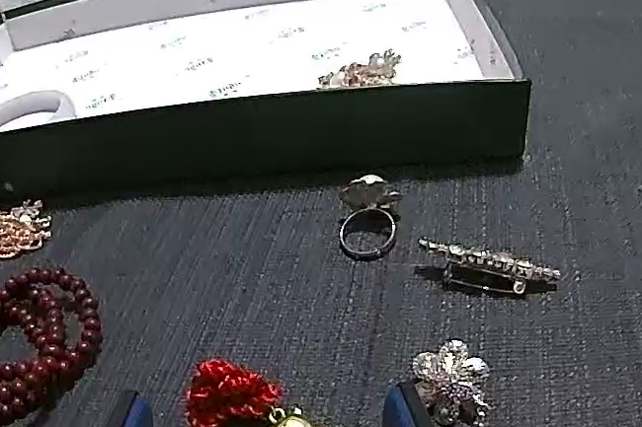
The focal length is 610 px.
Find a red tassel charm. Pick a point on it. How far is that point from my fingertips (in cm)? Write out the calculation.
Where the fingertips would meet: pixel (274, 422), depth ≈ 12.9 cm
Red tassel charm: pixel (223, 392), depth ≈ 15.1 cm
Forward = object depth − fingertip depth = 15.1 − 12.9 = 2.2 cm
Right of the fingertips ≈ -1.3 cm
Down from the fingertips ≈ -0.2 cm
Total distance = √(forward² + right² + down²) = √(2.2² + (-1.3)² + (-0.2)²) = 2.6 cm
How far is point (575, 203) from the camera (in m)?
0.196
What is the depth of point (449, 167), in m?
0.221
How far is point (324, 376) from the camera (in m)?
0.163
